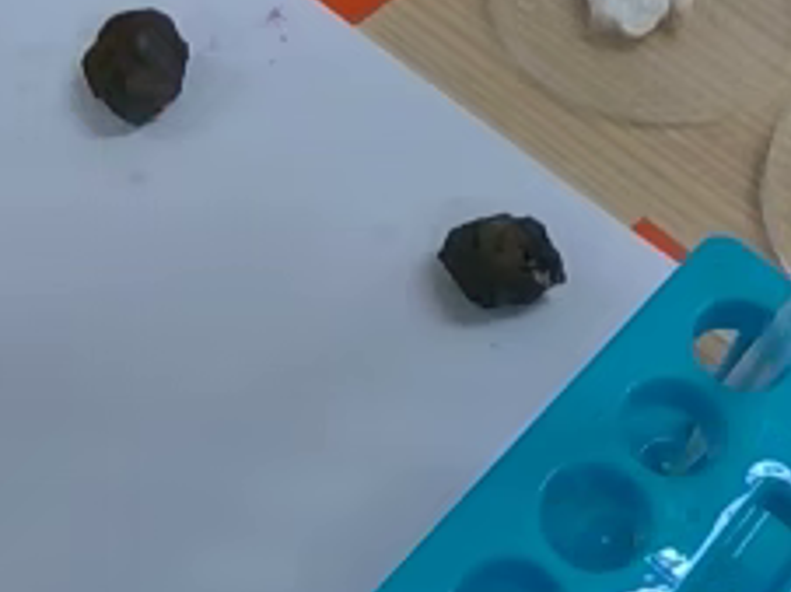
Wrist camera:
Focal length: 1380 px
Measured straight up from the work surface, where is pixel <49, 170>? 0.0 cm.
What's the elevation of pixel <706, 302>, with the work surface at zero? 7.3 cm.
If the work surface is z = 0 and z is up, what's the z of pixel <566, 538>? 6.6 cm.
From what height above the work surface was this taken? 28.7 cm.
